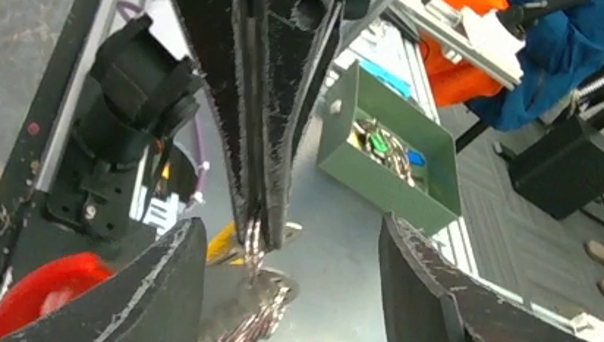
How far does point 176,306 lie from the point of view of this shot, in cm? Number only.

11.3

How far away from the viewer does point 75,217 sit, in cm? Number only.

52.5

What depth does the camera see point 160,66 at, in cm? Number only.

49.3

